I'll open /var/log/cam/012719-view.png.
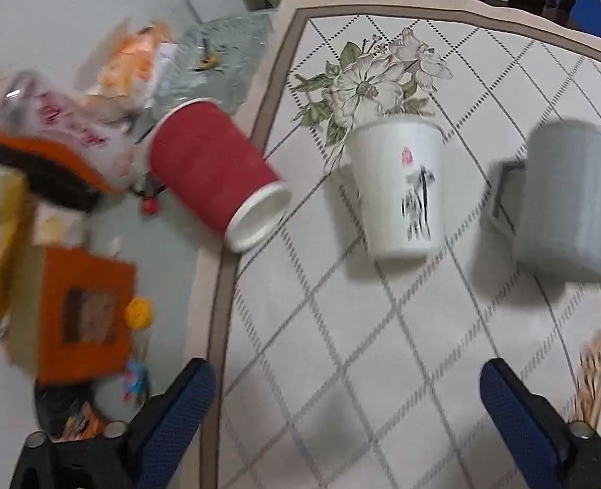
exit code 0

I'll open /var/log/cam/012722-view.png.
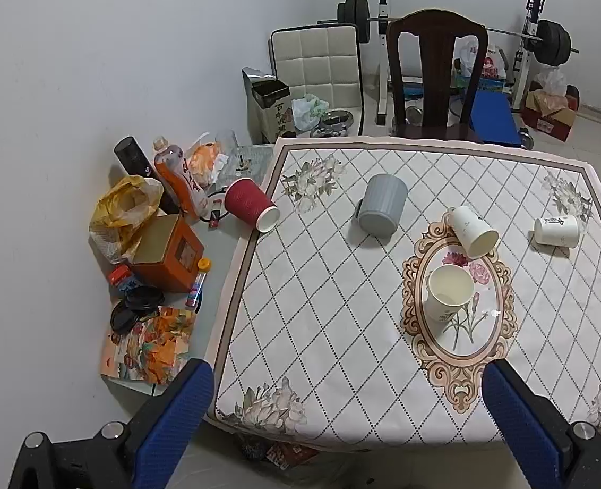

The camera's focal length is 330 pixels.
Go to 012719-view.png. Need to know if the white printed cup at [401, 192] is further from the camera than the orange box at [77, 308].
no
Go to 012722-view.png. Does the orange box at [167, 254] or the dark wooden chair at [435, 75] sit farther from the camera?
the dark wooden chair
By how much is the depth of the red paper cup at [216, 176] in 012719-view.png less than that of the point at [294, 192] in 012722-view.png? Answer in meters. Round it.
0.52 m
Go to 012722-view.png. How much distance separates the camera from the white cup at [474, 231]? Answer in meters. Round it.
roughly 0.52 m
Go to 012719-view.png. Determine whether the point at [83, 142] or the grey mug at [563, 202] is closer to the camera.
the grey mug at [563, 202]
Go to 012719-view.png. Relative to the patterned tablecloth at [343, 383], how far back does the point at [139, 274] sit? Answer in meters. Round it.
roughly 0.08 m
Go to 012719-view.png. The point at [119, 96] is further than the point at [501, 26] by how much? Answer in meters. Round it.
roughly 0.07 m
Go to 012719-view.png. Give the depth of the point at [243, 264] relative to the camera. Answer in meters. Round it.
roughly 0.28 m
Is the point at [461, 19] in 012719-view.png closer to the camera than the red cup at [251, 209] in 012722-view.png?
yes
